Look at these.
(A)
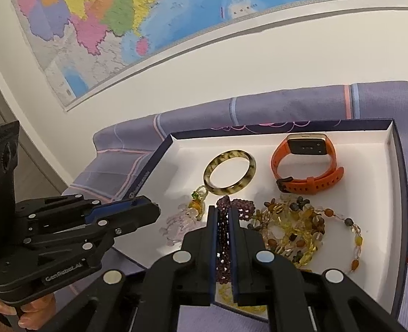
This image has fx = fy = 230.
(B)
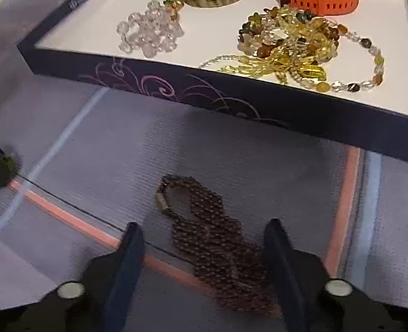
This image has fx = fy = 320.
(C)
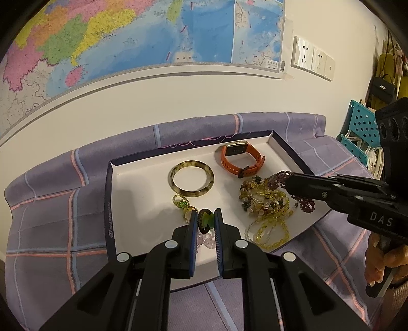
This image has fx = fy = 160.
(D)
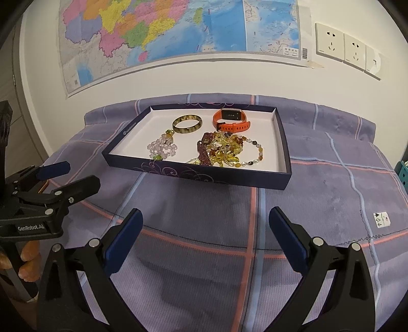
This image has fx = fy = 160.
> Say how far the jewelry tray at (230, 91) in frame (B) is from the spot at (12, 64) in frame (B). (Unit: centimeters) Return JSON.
{"value_cm": 23.0}
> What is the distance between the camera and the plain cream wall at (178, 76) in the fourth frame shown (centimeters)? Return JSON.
{"value_cm": 37.0}
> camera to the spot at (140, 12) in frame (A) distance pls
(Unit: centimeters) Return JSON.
{"value_cm": 28.3}
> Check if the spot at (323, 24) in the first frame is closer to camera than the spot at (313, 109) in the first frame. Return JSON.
{"value": true}
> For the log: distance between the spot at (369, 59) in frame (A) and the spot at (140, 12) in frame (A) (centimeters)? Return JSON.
{"value_cm": 33.4}
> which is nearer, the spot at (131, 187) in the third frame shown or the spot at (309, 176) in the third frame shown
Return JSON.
{"value": "spot at (309, 176) in the third frame shown"}
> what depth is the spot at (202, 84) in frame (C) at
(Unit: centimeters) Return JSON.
{"value_cm": 25.3}
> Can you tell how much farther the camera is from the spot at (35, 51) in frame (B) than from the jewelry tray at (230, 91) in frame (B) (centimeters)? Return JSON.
{"value_cm": 5.0}
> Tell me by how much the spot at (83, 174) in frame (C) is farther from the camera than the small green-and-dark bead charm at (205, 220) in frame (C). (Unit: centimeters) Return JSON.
{"value_cm": 11.5}
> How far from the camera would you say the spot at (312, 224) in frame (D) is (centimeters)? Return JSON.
{"value_cm": 13.7}
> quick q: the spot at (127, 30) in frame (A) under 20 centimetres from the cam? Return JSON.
{"value": false}
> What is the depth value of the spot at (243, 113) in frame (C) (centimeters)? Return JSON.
{"value_cm": 32.3}
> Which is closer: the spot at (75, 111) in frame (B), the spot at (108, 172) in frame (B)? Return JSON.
{"value": "spot at (108, 172) in frame (B)"}
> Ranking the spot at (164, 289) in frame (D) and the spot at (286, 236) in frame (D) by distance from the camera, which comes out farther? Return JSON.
{"value": "spot at (164, 289) in frame (D)"}
